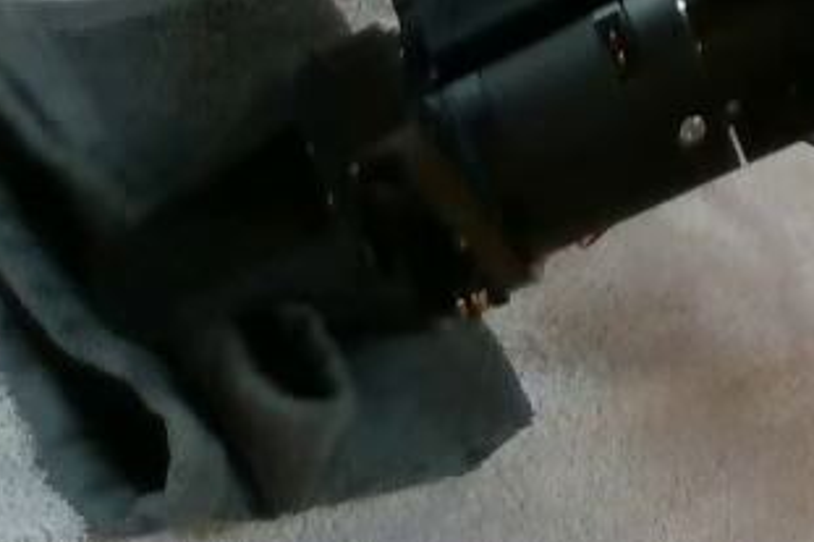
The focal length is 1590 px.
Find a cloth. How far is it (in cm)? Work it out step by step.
Position in the image: (51, 137)
Opposite edges: (81, 0), (319, 504)
Span in pixels = √((319 − 81)² + (504 − 0)²) = 557 px
Actual span ≈ 15.3 cm
Depth = focal length × actual span / span in pixels = 1590 × 15.3 / 557 = 43.7 cm
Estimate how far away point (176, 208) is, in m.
0.369
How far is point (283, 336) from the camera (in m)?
0.410
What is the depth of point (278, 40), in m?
0.457
